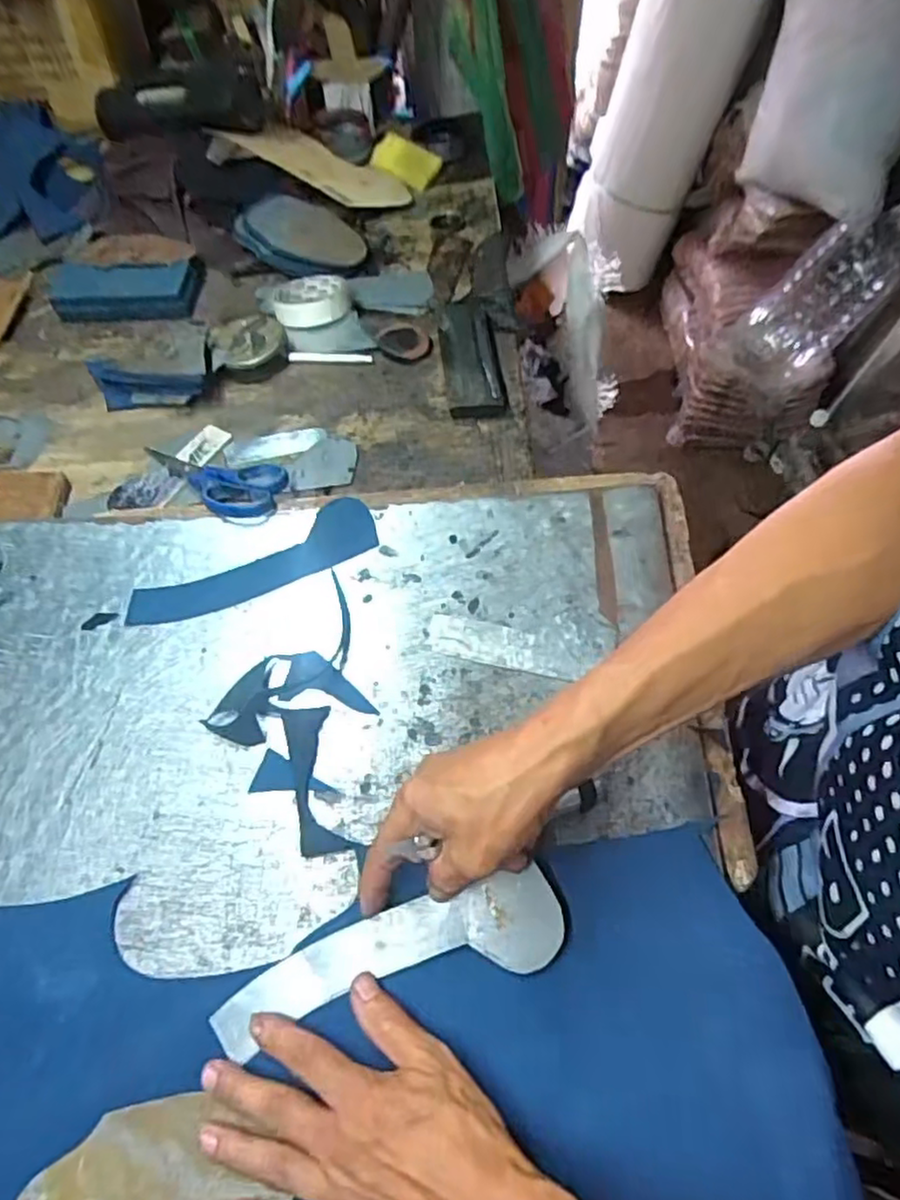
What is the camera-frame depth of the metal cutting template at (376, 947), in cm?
39.5
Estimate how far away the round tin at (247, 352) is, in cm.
70.2
